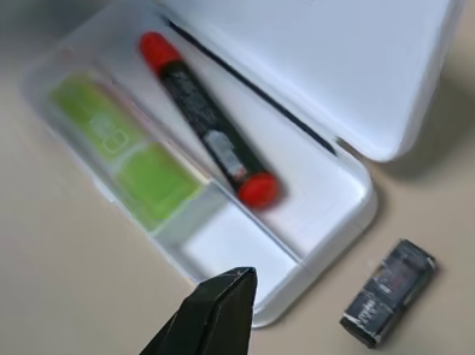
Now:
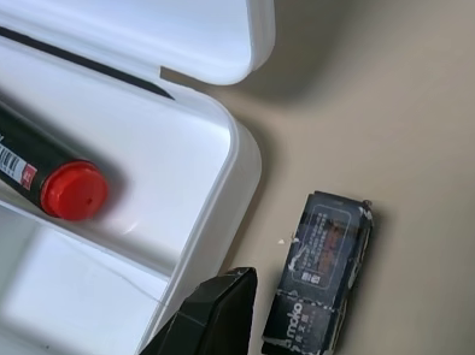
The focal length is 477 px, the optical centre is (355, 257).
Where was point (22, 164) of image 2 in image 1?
[239, 166]
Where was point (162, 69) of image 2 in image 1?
[338, 138]
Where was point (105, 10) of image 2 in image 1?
[318, 95]
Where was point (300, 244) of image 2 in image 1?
[385, 267]
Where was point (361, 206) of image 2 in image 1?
[429, 257]
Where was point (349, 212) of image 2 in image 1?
[421, 258]
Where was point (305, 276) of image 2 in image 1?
[382, 286]
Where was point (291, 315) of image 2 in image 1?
[365, 306]
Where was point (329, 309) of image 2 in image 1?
[389, 311]
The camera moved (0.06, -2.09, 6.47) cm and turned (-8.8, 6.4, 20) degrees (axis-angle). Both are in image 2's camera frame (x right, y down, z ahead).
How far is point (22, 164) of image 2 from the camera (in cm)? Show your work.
Same point in image 1: (239, 166)
Lens distortion: small
With the camera's turn undone = (239, 166) rotated by (8.8, -6.4, -20) degrees = (137, 143)
Shift in x = 137 - 22 = 115 px
Pixels from centre = 137 - 355 = -218 px
Depth = (focal length · move right - pixels from centre · move ahead) / shift = (477 · 0.06 - (-218) · 6.47) / 115 = (28.62 - (-1410.46)) / 115 = 1439.08 / 115 = 12.5 cm
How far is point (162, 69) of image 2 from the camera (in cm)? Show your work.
Same point in image 1: (338, 138)
Lens distortion: small
With the camera's turn undone = (338, 138) rotated by (8.8, -6.4, -20) degrees = (227, 79)
Shift in x = 227 - 162 = 65 px
Pixels from centre = 227 - 355 = -128 px
Depth = (focal length · move right - pixels from centre · move ahead) / shift = (477 · 0.06 - (-128) · 6.47) / 65 = (28.62 - (-828.16)) / 65 = 856.78 / 65 = 13.2 cm
